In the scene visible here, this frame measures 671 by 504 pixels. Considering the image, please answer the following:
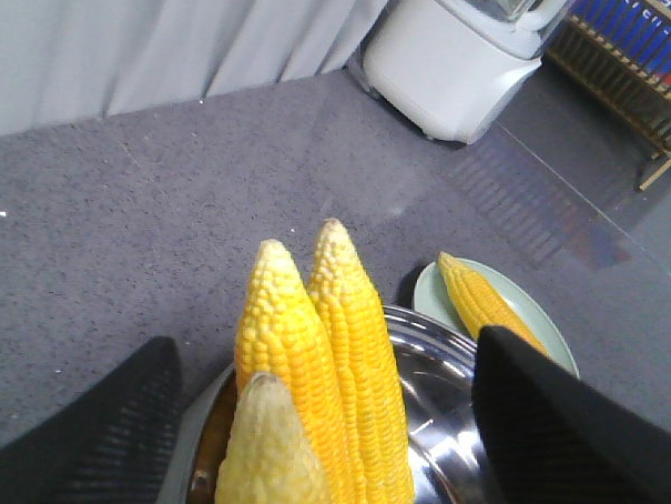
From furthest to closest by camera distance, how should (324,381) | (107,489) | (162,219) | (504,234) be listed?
(504,234) > (162,219) > (324,381) > (107,489)

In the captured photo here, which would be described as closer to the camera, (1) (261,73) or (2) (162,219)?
(2) (162,219)

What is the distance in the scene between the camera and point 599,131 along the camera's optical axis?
4.165ft

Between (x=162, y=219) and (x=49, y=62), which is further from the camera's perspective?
(x=162, y=219)

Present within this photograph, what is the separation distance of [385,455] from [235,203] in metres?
0.322

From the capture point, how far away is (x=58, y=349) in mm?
365

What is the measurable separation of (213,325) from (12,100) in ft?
0.780

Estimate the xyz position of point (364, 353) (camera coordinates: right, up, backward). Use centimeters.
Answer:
(1.4, -5.1, -27.5)

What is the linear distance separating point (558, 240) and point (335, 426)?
2.214 ft

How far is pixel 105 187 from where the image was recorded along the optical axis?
1.569 ft

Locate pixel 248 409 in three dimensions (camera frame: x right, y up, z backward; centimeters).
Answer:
(-3.0, -5.5, -19.3)

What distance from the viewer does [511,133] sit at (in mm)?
1022

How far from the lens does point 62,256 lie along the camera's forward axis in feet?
1.354

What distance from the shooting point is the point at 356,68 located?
0.764m

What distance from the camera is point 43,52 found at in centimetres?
41.5

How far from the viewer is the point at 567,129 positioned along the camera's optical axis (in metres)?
1.176

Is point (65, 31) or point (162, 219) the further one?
point (162, 219)

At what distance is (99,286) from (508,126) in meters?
0.852

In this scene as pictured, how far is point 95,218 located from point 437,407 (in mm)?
308

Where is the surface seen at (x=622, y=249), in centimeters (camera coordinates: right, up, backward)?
(47.5, 0.5, -91.9)

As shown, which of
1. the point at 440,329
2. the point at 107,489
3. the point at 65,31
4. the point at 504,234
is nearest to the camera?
the point at 107,489

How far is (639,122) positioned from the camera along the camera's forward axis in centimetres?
125.2

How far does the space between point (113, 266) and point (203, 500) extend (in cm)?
25.5
